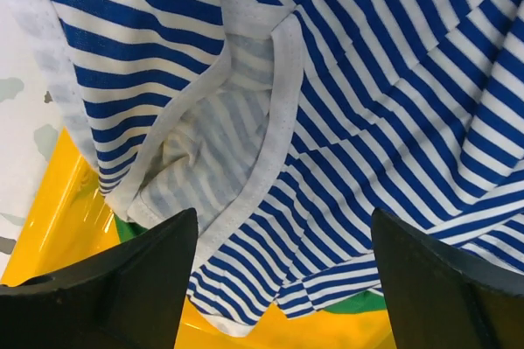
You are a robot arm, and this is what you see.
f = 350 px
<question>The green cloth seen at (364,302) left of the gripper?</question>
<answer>no</answer>
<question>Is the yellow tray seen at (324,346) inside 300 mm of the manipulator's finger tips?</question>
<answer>yes</answer>
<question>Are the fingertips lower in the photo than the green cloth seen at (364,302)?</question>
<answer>no</answer>
